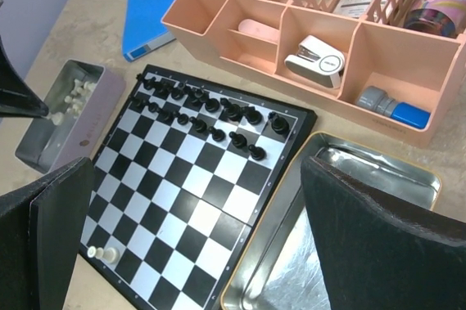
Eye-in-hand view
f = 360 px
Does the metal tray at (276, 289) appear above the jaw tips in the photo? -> no
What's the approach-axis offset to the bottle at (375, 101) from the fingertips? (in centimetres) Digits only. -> 15.0
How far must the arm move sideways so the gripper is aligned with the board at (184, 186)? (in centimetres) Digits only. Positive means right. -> -1.7
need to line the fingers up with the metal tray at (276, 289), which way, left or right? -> right
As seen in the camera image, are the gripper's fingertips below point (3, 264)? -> no
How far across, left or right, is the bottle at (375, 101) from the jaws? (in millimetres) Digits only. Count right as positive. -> +170
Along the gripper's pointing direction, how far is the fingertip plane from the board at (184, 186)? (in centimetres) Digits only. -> 13.0
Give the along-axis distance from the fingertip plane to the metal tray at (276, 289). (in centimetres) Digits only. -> 1.0
